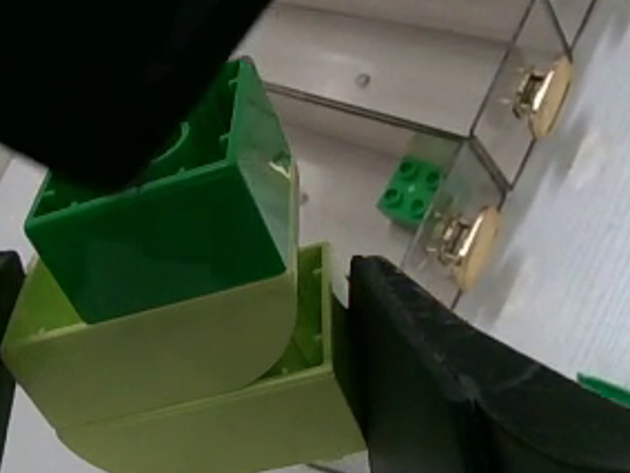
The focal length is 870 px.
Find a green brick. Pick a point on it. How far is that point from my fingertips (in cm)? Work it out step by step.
Where the fingertips would meet: pixel (182, 273), depth ≈ 14.9 cm
Green brick: pixel (207, 220), depth ≈ 11.4 cm
Ahead = object depth - fingertip depth = 11.4 - 14.9 = -3.5 cm
Right of the fingertips ≈ 0.5 cm
Down from the fingertips ≈ -1.1 cm
Distance = √(ahead² + right² + down²) = √((-3.5)² + 0.5² + (-1.1)²) = 3.7 cm
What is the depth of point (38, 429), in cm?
53.5
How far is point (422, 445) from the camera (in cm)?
10.4
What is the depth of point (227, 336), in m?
0.124
